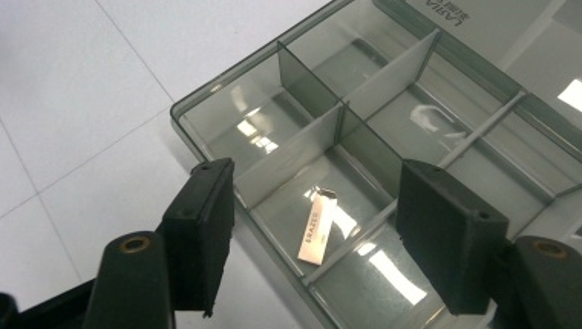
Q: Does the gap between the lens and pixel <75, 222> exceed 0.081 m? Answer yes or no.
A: yes
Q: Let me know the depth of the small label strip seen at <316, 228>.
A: 0.167 m
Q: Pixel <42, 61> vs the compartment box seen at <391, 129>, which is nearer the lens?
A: the compartment box seen at <391, 129>
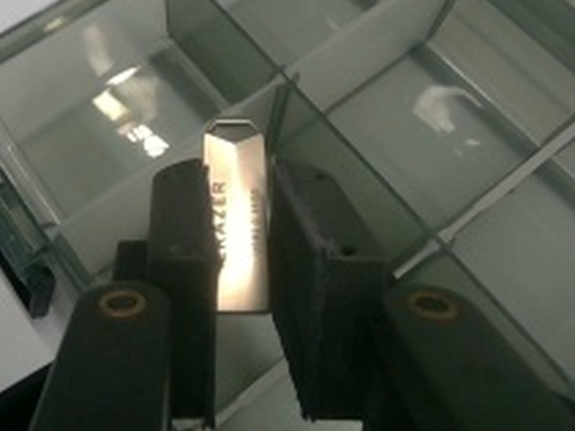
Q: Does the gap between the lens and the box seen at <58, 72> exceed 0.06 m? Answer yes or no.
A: yes
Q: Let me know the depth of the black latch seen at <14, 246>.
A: 0.126 m
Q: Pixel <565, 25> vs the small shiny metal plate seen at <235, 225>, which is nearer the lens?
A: the small shiny metal plate seen at <235, 225>
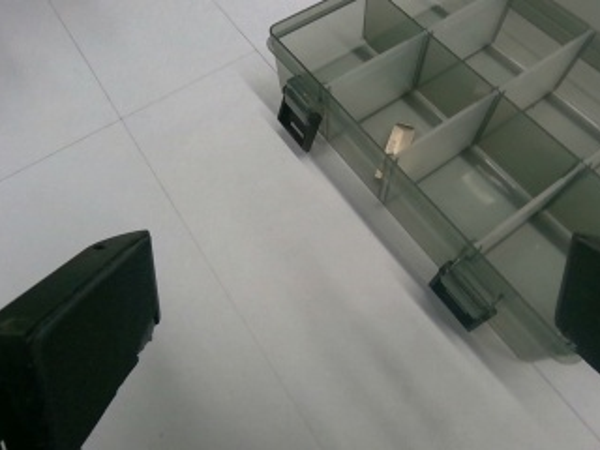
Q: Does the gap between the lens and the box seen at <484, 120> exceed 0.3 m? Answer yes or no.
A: no
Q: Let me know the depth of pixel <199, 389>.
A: 0.176 m
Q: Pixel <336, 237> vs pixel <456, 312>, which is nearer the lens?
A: pixel <456, 312>
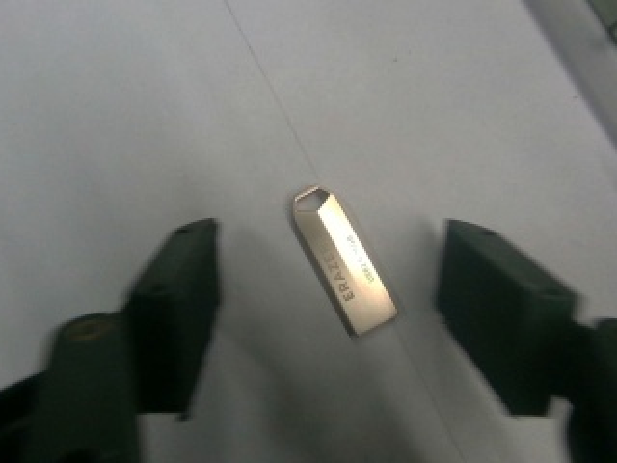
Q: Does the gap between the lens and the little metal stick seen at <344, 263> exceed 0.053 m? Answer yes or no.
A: yes
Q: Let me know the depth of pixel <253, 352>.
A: 0.106 m
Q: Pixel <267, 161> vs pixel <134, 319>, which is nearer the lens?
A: pixel <134, 319>
